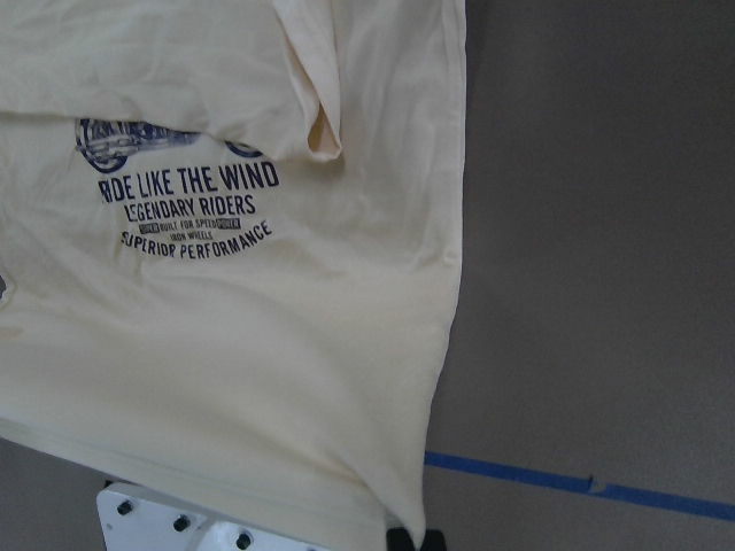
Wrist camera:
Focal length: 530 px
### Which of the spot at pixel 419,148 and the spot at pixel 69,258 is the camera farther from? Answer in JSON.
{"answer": "spot at pixel 69,258"}

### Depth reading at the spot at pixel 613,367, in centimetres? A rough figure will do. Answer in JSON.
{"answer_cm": 29}

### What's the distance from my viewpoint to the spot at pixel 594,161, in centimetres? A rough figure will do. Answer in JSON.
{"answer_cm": 27}

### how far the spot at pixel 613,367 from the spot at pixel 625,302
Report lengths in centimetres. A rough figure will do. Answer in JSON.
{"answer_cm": 4}

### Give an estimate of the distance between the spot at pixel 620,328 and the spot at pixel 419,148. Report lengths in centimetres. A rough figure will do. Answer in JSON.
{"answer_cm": 15}

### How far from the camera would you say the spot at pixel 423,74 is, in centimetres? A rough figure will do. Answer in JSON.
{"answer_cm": 29}

